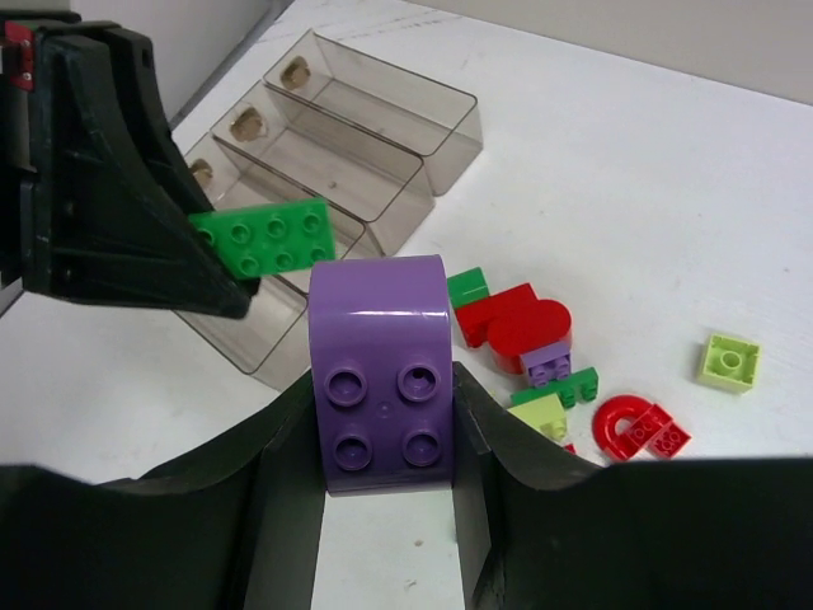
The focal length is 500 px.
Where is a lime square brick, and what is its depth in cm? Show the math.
Pixel: (729, 365)
Edges: (723, 389), (737, 339)
Span in pixels = √((737 − 723)² + (389 − 339)²) = 52 px
Real span ≈ 3.7 cm
Depth = focal length × real span / span in pixels = 500 × 3.7 / 52 = 35.6 cm
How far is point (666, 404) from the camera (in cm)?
36.4
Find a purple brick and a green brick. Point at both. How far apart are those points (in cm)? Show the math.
Purple brick: pixel (379, 327), depth ≈ 11.3 cm
Green brick: pixel (275, 238), depth ≈ 21.6 cm
Offset across the image ≈ 6.1 cm
Depth offset = 21.6 − 11.3 = 10.3 cm
Straight-line distance = √(offset across the image² + depth offset²) = √(6.1² + 10.3²) = 12.0 cm
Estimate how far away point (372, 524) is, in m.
0.380
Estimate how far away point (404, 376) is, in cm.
11.5
